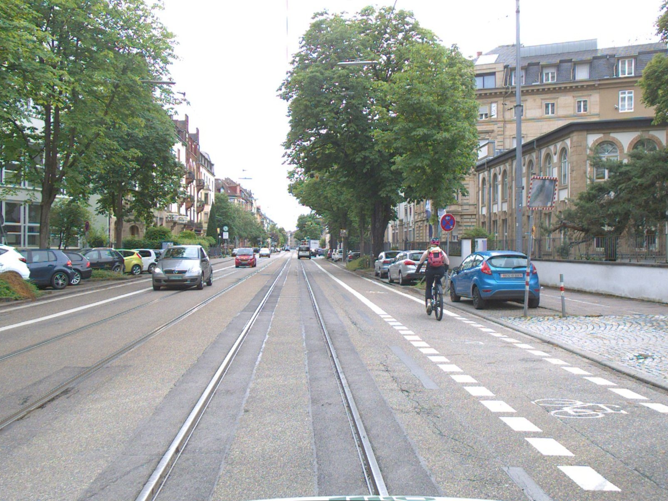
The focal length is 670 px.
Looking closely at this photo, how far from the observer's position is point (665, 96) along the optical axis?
93.3ft

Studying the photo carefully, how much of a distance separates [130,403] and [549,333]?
863cm

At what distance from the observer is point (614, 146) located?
120ft

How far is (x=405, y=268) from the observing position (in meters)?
29.3

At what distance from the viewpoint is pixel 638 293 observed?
18510 mm

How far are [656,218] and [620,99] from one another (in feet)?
109

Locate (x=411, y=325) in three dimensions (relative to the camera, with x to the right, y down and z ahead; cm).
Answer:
(155, 142, 1347)

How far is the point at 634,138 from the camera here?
35.9m

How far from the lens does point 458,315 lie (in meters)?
16.0

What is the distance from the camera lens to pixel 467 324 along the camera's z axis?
13923 millimetres

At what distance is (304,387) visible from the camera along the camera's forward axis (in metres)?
7.37

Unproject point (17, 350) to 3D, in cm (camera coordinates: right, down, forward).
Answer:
(-464, 140, 999)

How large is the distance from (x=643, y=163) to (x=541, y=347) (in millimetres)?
21506

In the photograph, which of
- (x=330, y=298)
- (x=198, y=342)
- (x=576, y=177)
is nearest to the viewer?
(x=198, y=342)

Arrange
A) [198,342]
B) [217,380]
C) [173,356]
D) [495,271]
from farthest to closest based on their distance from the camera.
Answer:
[495,271] → [198,342] → [173,356] → [217,380]

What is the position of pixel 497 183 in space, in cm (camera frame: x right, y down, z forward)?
(1256, -489, 5154)

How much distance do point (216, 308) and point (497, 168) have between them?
38.7m

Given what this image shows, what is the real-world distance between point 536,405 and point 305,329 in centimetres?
625

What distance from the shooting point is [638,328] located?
13099mm

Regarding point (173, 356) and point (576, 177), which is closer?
point (173, 356)

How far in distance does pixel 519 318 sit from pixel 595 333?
2.45 m

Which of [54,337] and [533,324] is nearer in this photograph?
[54,337]

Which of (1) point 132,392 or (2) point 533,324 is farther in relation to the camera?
(2) point 533,324
